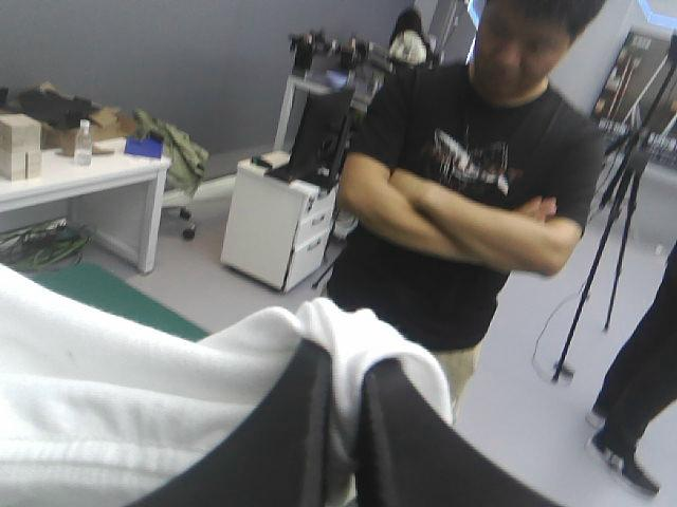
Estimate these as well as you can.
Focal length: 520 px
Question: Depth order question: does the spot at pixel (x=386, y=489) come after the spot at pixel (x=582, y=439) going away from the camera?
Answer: nope

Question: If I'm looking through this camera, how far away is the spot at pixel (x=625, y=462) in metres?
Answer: 1.945

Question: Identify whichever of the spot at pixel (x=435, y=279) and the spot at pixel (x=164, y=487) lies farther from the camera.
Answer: spot at pixel (x=435, y=279)

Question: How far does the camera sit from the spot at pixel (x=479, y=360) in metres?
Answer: 2.422

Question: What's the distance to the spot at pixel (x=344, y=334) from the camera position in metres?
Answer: 0.111

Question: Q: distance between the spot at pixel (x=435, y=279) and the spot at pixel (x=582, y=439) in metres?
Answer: 1.523

